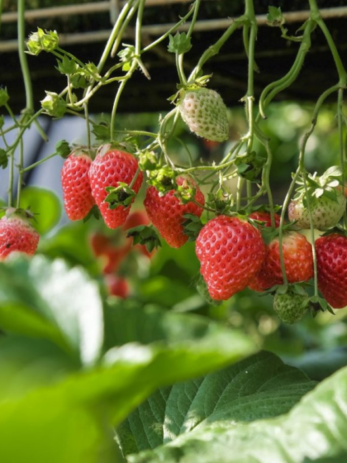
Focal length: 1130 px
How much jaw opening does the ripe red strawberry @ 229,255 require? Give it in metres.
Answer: Somewhere near 0.035m.
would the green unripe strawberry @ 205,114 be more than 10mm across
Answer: Yep
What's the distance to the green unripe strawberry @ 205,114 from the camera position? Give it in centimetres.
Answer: It's 57.0cm away.
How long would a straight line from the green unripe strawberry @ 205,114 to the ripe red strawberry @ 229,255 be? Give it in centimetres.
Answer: Roughly 7.4cm in a straight line.
